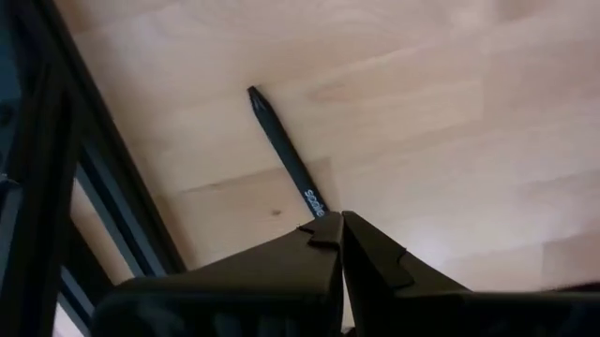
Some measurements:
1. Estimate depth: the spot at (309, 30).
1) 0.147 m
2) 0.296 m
1)
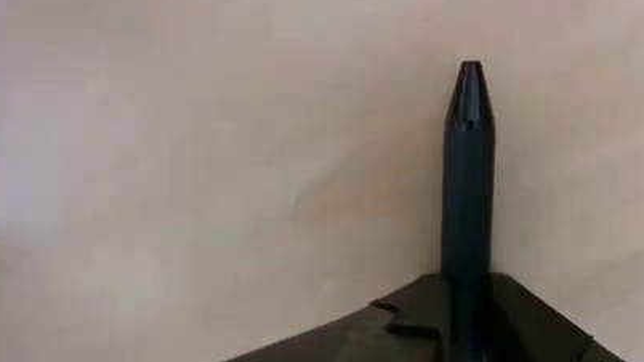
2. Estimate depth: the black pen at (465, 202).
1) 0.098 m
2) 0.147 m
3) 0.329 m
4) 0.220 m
1)
